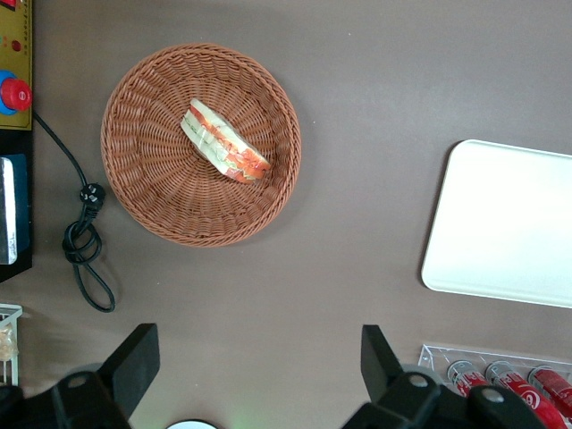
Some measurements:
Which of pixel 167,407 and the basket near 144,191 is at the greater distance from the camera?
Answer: pixel 167,407
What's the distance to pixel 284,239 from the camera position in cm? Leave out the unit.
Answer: 59.4
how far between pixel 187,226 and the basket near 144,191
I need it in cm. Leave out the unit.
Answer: 8.6
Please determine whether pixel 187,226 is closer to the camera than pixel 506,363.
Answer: yes
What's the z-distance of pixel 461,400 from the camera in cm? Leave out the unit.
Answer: 10.2
